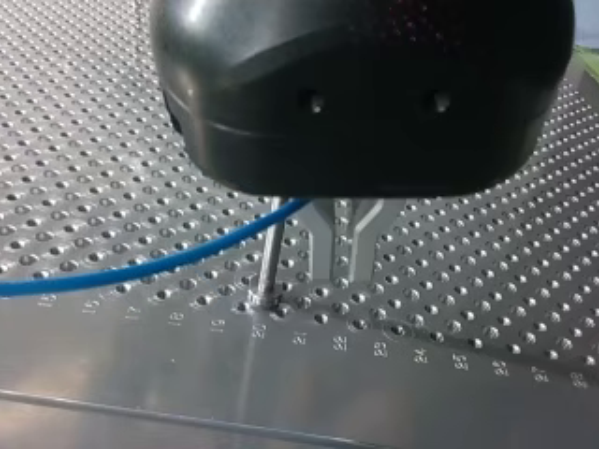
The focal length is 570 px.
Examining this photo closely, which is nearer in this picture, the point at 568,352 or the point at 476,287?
the point at 568,352

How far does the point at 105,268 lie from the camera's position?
0.291 m

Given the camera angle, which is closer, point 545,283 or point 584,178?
point 545,283

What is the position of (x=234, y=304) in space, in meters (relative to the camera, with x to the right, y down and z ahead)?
(-0.032, 0.040, 0.284)

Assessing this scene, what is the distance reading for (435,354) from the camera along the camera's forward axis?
0.278 metres

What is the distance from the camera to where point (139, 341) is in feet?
0.836

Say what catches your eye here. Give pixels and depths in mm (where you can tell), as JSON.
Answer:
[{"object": "blue cable", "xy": [83, 279]}, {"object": "steel post", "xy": [270, 257], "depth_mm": 274}]

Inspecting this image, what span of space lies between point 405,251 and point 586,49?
0.649m

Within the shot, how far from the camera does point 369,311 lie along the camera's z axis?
29.6 cm

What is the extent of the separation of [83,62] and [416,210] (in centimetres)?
31.3

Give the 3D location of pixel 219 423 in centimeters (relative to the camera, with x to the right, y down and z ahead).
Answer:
(-3.2, 8.0, 22.7)

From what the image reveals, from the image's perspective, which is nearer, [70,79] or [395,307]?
[395,307]

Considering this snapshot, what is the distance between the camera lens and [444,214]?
0.389 meters

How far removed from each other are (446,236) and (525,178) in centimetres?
12.7

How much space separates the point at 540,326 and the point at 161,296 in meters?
0.203

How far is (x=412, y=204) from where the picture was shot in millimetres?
392

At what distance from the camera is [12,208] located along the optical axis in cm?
31.8

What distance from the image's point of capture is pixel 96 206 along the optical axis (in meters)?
0.332
